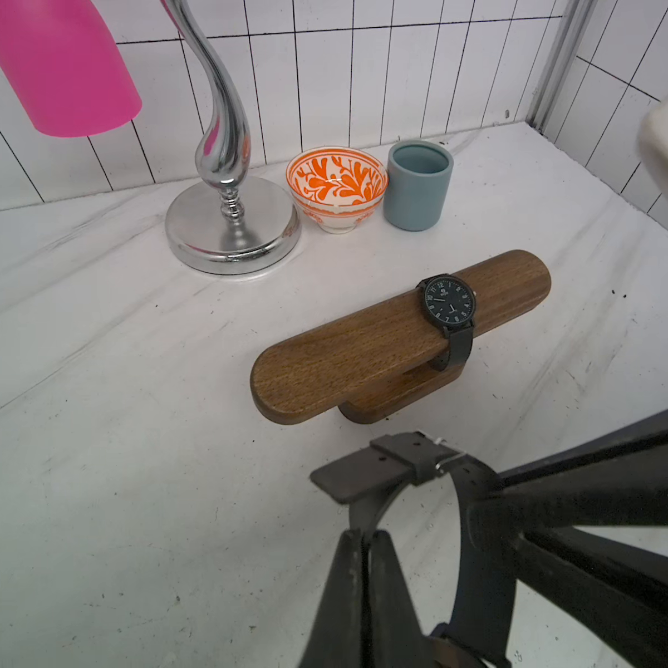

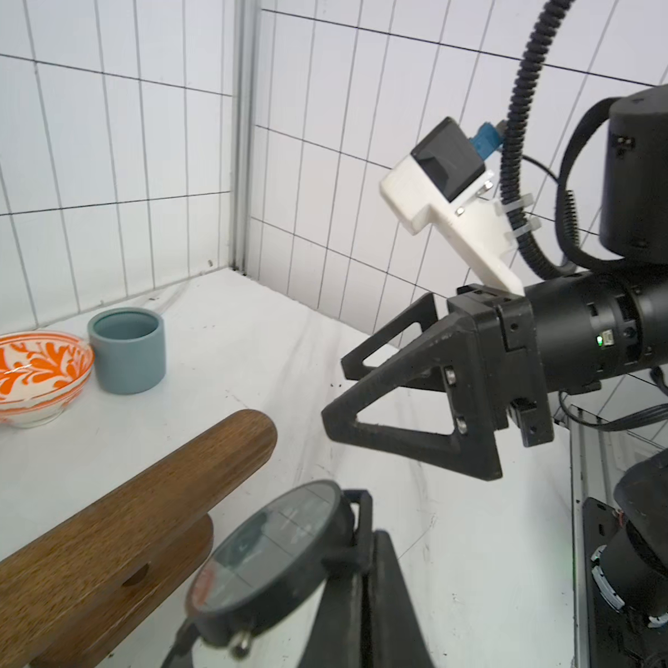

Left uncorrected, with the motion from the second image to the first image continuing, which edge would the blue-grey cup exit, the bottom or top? top
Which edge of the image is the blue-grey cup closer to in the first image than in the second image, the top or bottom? top
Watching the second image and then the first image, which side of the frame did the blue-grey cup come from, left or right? left
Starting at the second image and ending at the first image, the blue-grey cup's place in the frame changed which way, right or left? right
